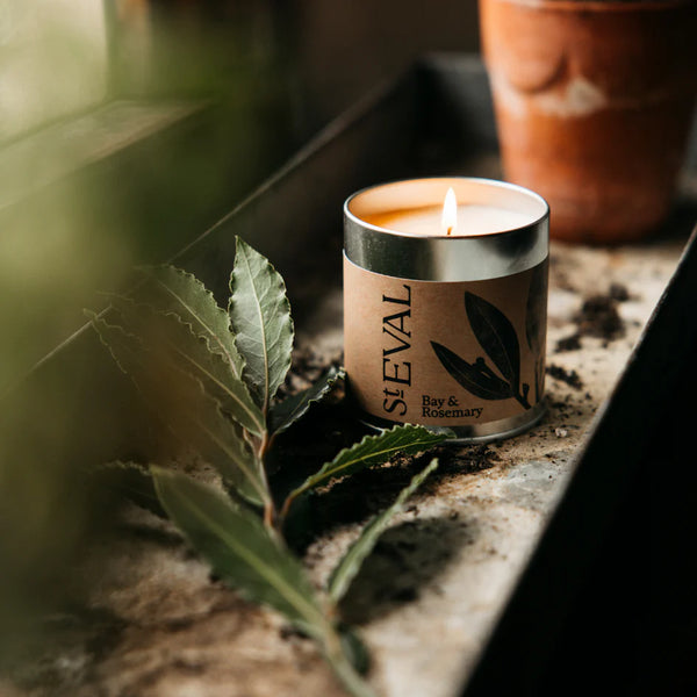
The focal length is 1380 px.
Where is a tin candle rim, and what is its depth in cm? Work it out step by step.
Pixel: (446, 246)
Edges: (344, 237), (546, 230)
Apparent span = √((546 - 344)² + (237 - 230)²) = 202 px
Real span ≈ 7.2 cm
Distance = focal length · real span / apparent span = 1380 · 7.2 / 202 = 49.2 cm
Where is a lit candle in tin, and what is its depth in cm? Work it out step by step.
Pixel: (446, 306)
Edges: (439, 180), (458, 436)
Apparent span = √((458 - 439)² + (436 - 180)²) = 257 px
Real span ≈ 9.3 cm
Distance = focal length · real span / apparent span = 1380 · 9.3 / 257 = 49.9 cm
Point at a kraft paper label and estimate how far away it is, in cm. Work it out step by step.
Pixel: (444, 346)
Edges: (344, 344), (544, 349)
Apparent span = √((544 - 344)² + (349 - 344)²) = 200 px
Real span ≈ 7.3 cm
Distance = focal length · real span / apparent span = 1380 · 7.3 / 200 = 50.4 cm
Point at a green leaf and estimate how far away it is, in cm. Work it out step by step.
Pixel: (187, 410)
Edges: (92, 313), (268, 498)
Apparent span = √((268 - 92)² + (498 - 313)²) = 255 px
Real span ≈ 8.6 cm
Distance = focal length · real span / apparent span = 1380 · 8.6 / 255 = 46.5 cm
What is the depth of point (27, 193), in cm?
54.9
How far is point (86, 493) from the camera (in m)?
0.481
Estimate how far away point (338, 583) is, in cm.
42.4
